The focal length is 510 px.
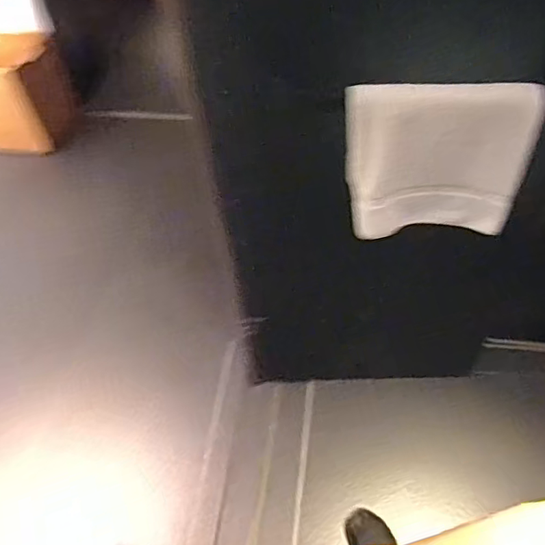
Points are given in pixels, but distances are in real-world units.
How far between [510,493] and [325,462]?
463 millimetres

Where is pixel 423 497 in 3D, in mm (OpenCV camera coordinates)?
(378, 542, 1285)

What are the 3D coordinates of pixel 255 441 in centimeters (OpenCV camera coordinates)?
(-3.2, 45.0, 148.0)

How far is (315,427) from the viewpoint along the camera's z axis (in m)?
1.444

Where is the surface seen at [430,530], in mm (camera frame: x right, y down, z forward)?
(383, 604, 1253)

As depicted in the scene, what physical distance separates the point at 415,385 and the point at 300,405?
32.4 centimetres

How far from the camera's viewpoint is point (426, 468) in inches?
52.03

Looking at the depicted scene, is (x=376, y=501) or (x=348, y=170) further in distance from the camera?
(x=376, y=501)

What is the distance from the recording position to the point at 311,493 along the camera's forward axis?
1.390 m

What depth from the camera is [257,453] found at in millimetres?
1470

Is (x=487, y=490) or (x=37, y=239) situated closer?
(x=487, y=490)

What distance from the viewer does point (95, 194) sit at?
1.950m

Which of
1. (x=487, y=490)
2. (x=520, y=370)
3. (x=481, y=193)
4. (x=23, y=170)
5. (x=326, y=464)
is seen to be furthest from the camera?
(x=23, y=170)

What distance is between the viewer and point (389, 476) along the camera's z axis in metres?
1.336

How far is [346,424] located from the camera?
1.418 meters

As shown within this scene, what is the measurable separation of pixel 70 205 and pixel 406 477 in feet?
4.685

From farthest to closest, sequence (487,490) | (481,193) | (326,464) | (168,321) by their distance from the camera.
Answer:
(168,321) → (326,464) → (487,490) → (481,193)

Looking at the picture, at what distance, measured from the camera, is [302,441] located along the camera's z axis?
4.741 feet

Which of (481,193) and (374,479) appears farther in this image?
(374,479)

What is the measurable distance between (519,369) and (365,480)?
48.9cm

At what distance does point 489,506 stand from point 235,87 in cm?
115.0

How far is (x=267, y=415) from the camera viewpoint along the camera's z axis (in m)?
1.495

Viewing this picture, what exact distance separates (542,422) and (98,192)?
1.610m
